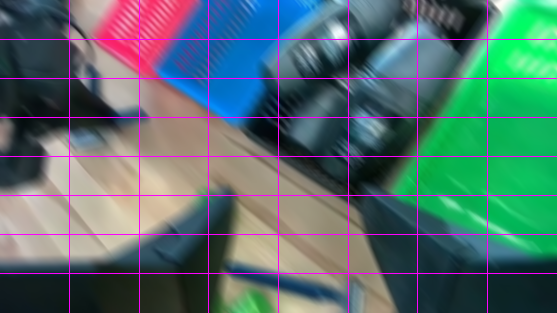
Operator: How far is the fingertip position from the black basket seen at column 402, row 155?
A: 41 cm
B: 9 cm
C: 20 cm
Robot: B
